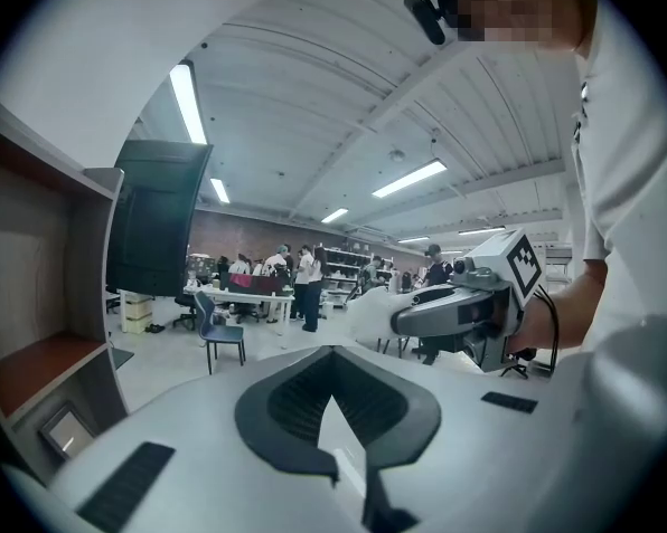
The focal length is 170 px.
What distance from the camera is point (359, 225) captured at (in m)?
4.733

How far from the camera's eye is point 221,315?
2.472m

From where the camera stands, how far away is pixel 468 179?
2.213 m

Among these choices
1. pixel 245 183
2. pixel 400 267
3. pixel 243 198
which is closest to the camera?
pixel 245 183

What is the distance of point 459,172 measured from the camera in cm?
212.0

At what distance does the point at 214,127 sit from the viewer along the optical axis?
5.180 feet

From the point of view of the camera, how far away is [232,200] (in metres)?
4.212

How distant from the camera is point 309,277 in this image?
3.346 meters

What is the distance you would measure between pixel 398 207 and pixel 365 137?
8.078ft

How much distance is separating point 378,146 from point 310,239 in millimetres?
3399

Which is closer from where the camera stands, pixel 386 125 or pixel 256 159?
pixel 386 125

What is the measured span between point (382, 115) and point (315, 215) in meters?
3.594

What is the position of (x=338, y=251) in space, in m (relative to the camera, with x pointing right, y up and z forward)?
(0.156, 0.448, 5.146)

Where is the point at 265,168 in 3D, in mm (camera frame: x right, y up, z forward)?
(-1236, 1810, 2680)

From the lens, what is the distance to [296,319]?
12.590 ft

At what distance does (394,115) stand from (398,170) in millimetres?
1318

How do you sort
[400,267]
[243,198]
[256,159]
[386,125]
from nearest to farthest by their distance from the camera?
[386,125] → [256,159] → [243,198] → [400,267]

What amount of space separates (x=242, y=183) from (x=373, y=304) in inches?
165.31

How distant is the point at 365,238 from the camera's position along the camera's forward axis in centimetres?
507.6

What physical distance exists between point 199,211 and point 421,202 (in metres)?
5.647

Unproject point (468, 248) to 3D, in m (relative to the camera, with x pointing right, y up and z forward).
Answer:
(4.251, 0.540, 4.503)

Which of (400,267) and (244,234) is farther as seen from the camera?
(400,267)

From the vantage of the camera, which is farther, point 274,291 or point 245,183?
point 245,183
